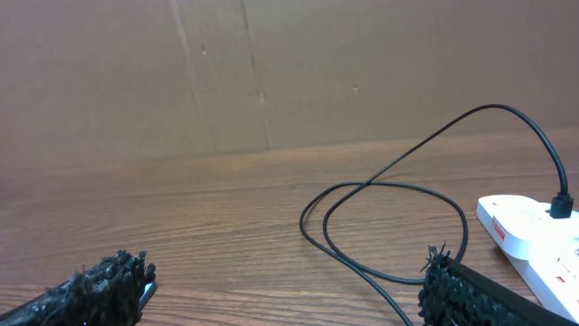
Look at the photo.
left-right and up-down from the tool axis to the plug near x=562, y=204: right by 24.2 cm, down by 7.0 cm
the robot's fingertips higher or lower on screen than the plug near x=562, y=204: lower
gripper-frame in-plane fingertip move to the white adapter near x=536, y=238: right by 21.7 cm, down by 9.6 cm
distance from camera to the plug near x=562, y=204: 25.7 cm
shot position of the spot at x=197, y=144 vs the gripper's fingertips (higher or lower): higher
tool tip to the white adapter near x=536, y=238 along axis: 13.4 cm
